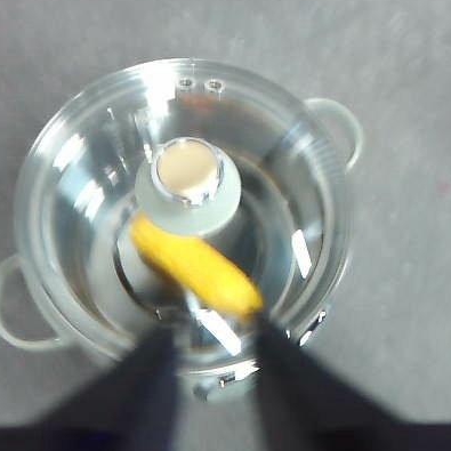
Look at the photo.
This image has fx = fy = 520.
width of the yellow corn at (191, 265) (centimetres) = 4.1
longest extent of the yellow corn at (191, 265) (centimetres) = 12.4
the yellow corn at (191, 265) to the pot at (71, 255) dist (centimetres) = 9.2
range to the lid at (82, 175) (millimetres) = 406
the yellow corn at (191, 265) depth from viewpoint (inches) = 16.2
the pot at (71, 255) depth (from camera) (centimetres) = 39.4
